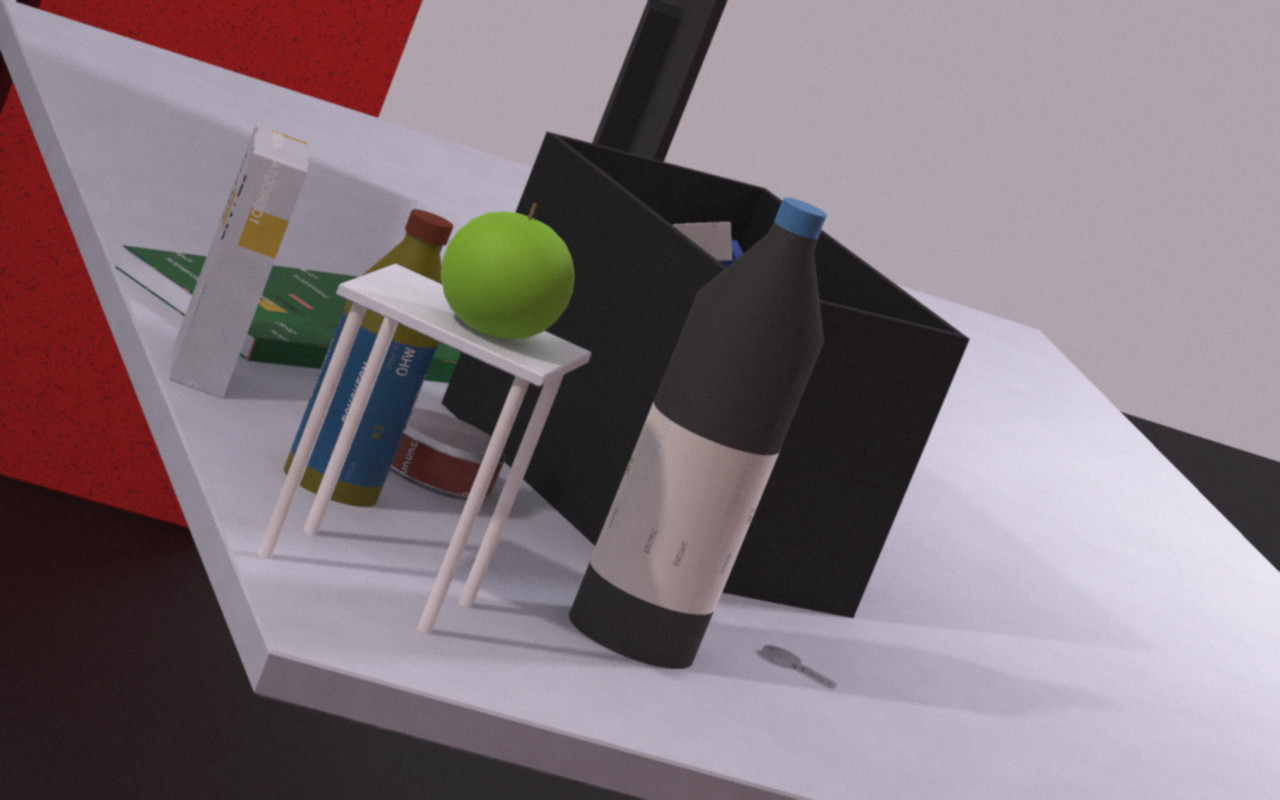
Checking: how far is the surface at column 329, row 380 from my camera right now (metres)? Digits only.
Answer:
2.81
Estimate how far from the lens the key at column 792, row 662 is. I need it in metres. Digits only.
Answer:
3.04
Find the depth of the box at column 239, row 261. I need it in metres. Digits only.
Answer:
3.11
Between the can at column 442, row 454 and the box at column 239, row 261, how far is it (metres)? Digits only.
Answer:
0.19
